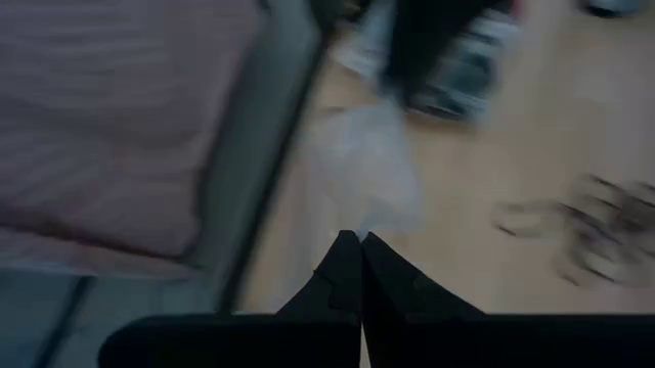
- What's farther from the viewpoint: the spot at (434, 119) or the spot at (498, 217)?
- The spot at (434, 119)
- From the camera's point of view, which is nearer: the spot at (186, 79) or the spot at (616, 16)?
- The spot at (616, 16)
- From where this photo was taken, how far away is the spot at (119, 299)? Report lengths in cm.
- About 118.3 cm
